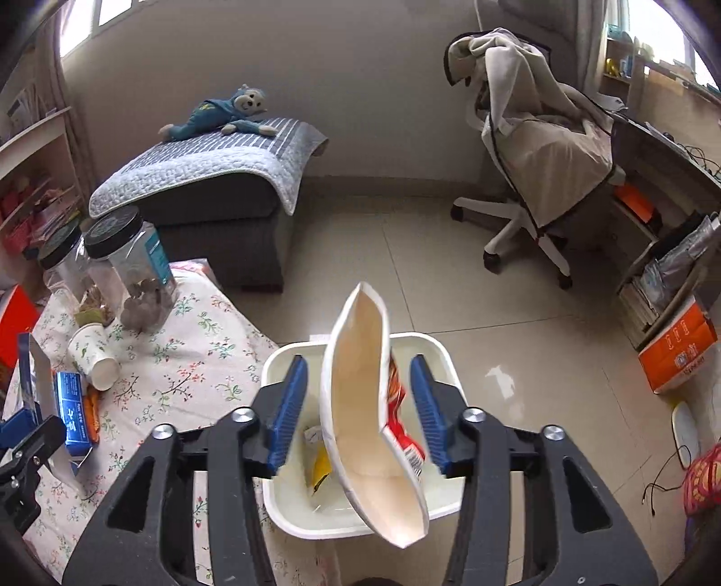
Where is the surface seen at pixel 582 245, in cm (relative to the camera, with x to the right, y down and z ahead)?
(111.8, -24.8, 105.5)

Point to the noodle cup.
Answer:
(371, 419)

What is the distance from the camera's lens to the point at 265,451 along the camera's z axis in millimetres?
67

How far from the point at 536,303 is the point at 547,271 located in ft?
0.751

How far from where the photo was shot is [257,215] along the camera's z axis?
54.9cm

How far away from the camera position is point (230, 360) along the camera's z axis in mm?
306

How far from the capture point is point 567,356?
635 millimetres

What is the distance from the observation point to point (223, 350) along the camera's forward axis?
31.6 centimetres

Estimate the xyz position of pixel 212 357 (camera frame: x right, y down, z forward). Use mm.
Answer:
(-185, 78, 306)

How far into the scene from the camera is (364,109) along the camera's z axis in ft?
3.029

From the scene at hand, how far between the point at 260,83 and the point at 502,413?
130.1 cm

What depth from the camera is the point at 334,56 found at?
74.4 cm

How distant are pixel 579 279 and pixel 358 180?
1.048m

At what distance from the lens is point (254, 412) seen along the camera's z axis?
0.078m

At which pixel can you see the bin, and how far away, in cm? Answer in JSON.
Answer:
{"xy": [444, 355], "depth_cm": 32.3}

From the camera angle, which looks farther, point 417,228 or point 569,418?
point 417,228

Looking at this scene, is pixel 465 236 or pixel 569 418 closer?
pixel 569 418

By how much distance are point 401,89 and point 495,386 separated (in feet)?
3.533

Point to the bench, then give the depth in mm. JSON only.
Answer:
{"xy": [198, 347], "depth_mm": 315}
